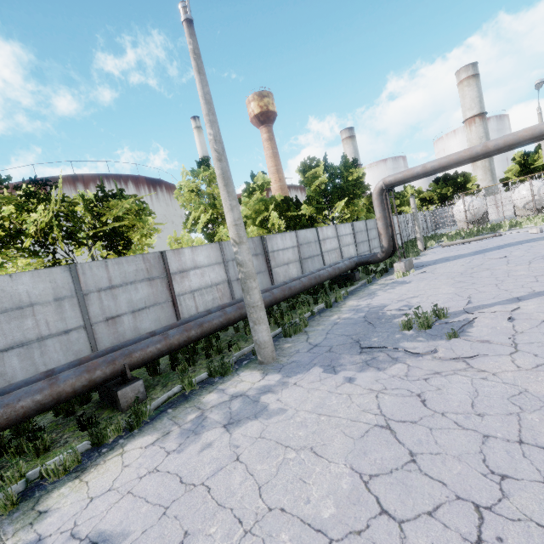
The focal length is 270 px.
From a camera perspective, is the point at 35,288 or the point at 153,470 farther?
the point at 35,288

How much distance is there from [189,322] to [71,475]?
408 cm

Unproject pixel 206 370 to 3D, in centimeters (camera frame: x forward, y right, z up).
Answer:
(685, -164, -247)

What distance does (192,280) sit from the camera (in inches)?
442

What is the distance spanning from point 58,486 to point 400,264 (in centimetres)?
1548

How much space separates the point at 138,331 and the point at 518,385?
984cm

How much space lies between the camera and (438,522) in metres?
2.49

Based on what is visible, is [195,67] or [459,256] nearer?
[195,67]

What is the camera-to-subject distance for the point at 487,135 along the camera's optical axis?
77.9 m

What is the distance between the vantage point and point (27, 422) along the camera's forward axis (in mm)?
6113

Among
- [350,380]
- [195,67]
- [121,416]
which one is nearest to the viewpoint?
[350,380]

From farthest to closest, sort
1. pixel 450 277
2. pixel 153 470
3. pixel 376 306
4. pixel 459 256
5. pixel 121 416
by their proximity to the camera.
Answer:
pixel 459 256
pixel 450 277
pixel 376 306
pixel 121 416
pixel 153 470

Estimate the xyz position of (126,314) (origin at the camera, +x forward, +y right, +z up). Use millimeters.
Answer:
(9117, -4886, -1439)

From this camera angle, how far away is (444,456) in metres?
3.16

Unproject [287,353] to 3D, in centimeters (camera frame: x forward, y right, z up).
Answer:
(737, 43, -220)

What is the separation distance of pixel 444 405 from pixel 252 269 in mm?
4603

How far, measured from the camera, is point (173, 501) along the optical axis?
3.39 metres

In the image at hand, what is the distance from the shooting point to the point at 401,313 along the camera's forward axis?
27.5 ft

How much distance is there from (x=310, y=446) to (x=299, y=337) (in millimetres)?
4697

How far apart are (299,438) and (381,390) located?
1.69 meters

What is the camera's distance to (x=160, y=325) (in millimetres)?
9961

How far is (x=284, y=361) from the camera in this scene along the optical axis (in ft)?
22.5

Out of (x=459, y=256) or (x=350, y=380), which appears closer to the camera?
(x=350, y=380)
